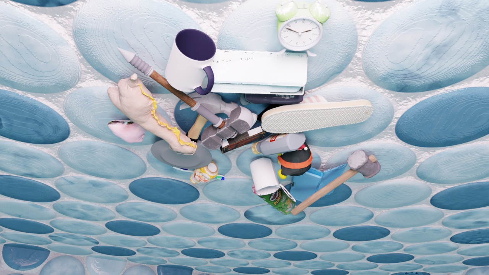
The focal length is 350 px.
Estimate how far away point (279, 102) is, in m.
0.85
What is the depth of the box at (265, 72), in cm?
72.3
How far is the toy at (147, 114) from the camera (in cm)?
84.0
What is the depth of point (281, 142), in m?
0.92
